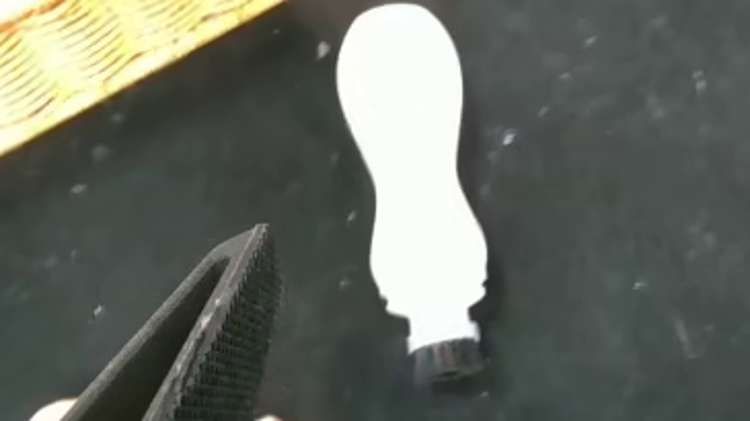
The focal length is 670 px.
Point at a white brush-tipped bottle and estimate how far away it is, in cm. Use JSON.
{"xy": [397, 60], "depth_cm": 26.1}
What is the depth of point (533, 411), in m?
0.262
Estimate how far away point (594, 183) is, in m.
0.292
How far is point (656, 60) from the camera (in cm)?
31.5
